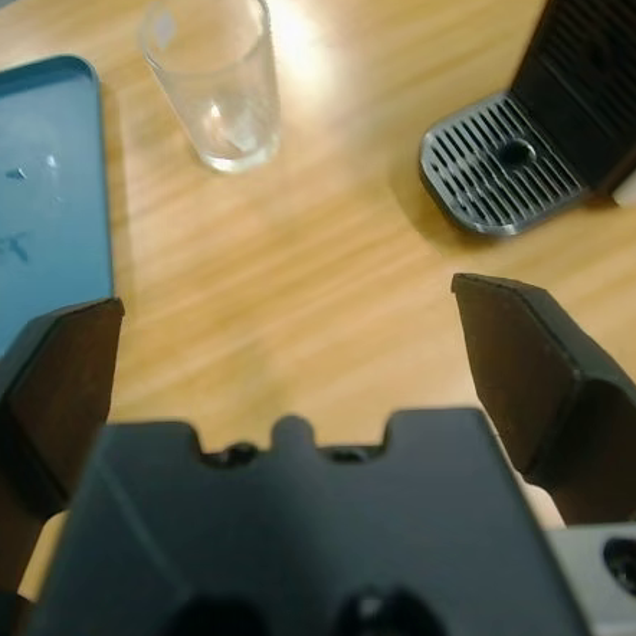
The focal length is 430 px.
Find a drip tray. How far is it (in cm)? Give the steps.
Pixel: (497, 177)
Edges: (448, 117), (535, 222)
Size in pixels = √((535 - 448)² + (222 - 117)²) = 136 px
Real size ≈ 8.4 cm
Depth = focal length × real size / size in pixels = 430 × 8.4 / 136 = 26.6 cm
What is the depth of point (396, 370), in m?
0.25
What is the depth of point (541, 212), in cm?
24.0
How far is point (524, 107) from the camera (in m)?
0.26
